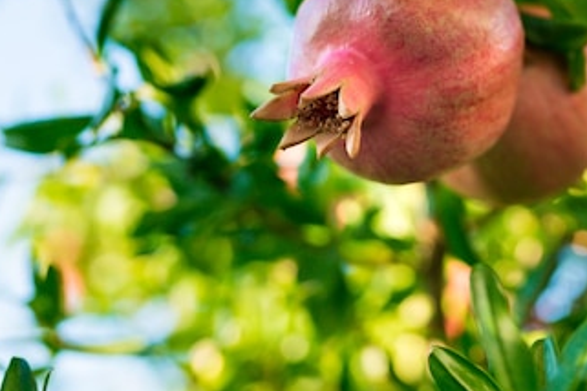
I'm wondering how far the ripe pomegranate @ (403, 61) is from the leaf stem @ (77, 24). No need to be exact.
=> About 201 mm, straight-line.
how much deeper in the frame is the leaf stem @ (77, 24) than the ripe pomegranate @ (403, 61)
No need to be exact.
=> 142 mm behind.
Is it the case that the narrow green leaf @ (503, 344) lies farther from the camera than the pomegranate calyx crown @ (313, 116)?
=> no
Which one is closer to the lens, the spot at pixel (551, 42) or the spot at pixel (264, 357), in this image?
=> The spot at pixel (551, 42) is in front.
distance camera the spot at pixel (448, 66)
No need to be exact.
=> Maybe 535 mm.
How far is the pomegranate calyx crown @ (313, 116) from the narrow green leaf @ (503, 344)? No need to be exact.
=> 118 mm or so.
